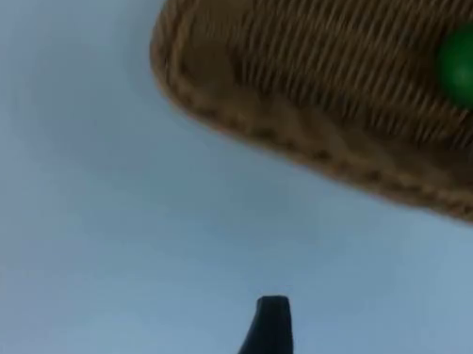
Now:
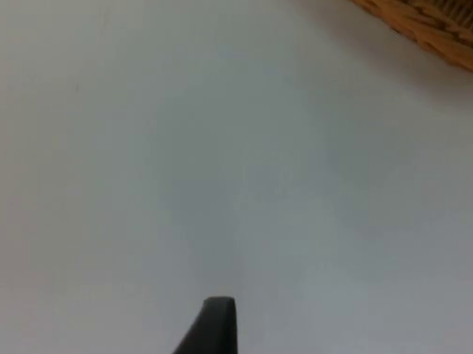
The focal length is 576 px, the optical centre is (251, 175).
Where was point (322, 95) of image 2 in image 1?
[263, 221]
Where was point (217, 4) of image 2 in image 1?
[119, 140]
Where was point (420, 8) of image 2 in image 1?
[343, 157]
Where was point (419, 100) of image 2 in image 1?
[376, 200]
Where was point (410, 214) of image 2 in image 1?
[387, 336]
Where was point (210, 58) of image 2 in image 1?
[128, 209]
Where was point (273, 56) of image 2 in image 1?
[198, 187]
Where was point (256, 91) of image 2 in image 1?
[188, 235]
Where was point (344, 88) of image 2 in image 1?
[287, 207]
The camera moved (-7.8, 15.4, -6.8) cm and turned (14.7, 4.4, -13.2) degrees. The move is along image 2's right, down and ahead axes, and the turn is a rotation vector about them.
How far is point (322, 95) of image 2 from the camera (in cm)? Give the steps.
Same point in image 1: (263, 221)
Lens distortion: small
Without the rotation = (263, 221) rotated by (-14.7, -4.4, 13.2) degrees = (189, 372)
Disparity in y = 372 - 95 = 277 px
Pixels from centre = 372 - 175 = 197 px
Depth = (focal length × move down - pixels from centre × move ahead) / disparity = (576 × 15.4 - 197 × (-6.8)) / 277 = (8870.4 - (-1339.6)) / 277 = 10210 / 277 = 36.9 cm
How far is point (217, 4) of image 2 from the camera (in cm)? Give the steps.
Same point in image 1: (119, 140)
Lens distortion: small
Without the rotation = (119, 140) rotated by (-14.7, -4.4, 13.2) degrees = (65, 253)
Disparity in y = 253 - 4 = 249 px
Pixels from centre = 253 - 175 = 78 px
Depth = (focal length × move down - pixels from centre × move ahead) / disparity = (576 × 15.4 - 78 × (-6.8)) / 249 = (8870.4 - (-530.4)) / 249 = 9400.8 / 249 = 37.8 cm
